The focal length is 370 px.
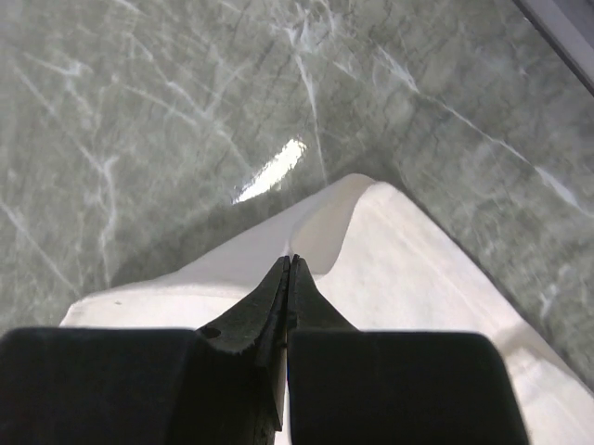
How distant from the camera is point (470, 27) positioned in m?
0.184

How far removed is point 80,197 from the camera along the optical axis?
0.959ft

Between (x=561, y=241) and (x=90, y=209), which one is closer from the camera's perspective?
(x=561, y=241)

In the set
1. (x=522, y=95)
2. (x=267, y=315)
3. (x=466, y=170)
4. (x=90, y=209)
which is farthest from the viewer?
(x=90, y=209)

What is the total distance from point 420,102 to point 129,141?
0.655 feet

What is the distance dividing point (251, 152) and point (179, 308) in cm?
16.0

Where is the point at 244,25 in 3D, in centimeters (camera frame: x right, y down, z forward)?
(-3.5, -11.4, 21.1)

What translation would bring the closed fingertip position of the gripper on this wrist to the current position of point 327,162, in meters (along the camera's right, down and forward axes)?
(0.020, -0.055, 0.082)

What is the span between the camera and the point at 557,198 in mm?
206

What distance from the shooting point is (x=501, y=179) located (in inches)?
8.24

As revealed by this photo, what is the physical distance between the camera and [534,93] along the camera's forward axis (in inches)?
7.42

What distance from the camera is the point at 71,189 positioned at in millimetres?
292

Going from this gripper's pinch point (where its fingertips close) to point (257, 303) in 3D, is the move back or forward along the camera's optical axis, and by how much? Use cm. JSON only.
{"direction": "back", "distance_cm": 5.5}

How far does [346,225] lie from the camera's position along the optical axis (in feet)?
0.801

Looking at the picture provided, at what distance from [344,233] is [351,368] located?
21.7cm

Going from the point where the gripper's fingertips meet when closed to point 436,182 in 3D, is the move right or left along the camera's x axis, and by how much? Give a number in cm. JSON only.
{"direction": "right", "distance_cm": 8.5}

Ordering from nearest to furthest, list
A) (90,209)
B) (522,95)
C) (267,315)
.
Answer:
(267,315) → (522,95) → (90,209)

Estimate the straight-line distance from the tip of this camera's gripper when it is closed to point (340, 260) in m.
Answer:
0.111

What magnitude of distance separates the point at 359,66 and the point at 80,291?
0.314 meters

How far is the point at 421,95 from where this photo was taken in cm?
20.2

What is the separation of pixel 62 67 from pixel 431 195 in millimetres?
263

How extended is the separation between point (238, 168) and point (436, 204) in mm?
131

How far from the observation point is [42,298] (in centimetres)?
35.5

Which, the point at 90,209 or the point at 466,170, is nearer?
the point at 466,170

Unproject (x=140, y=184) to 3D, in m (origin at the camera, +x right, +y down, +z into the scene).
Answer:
(-0.123, -0.027, 0.273)

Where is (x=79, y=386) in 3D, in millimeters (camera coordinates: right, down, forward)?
(-19, 14, 31)

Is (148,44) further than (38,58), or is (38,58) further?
(38,58)
